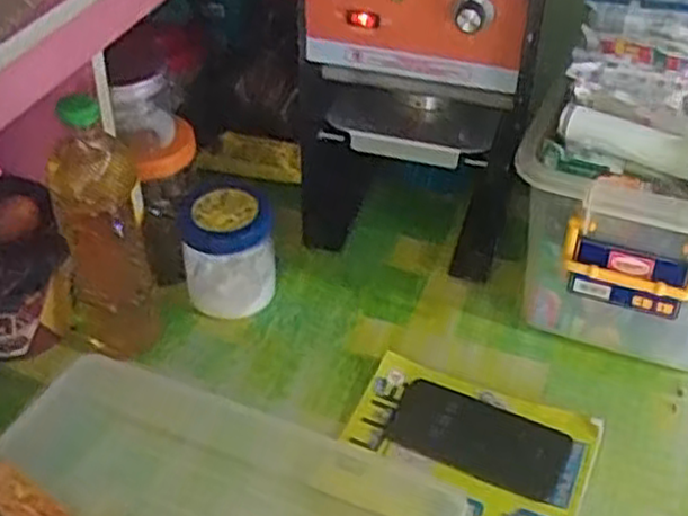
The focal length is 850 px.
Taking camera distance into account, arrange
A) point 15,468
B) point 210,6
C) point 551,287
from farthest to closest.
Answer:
1. point 210,6
2. point 551,287
3. point 15,468

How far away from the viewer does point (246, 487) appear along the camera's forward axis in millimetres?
716

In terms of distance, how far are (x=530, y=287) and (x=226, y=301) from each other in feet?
1.005

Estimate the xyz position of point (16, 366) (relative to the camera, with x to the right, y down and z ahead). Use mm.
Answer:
(-309, 103, 818)

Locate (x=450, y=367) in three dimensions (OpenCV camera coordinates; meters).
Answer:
(0.103, 0.106, 0.817)

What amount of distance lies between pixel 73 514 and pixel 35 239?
0.775 feet

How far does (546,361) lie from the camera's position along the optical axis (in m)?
0.812

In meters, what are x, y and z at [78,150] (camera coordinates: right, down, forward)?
(-0.215, -0.087, 0.699)

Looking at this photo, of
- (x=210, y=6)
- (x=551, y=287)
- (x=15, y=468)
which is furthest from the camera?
(x=210, y=6)

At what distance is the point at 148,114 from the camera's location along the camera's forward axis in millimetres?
810

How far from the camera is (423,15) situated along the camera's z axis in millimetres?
742

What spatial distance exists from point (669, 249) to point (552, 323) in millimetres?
166

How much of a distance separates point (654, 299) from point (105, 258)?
48.9 cm

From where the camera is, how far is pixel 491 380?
2.603 ft

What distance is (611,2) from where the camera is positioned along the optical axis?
87.3cm

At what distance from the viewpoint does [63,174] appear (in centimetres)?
70.7

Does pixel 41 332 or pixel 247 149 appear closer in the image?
pixel 41 332

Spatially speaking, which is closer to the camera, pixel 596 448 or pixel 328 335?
pixel 596 448

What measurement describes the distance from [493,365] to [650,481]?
0.173m

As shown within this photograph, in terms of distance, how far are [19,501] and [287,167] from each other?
49.9 centimetres

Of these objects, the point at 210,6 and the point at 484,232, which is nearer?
the point at 484,232

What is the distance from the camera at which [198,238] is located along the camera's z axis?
0.807 m

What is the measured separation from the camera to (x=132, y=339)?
82.7cm
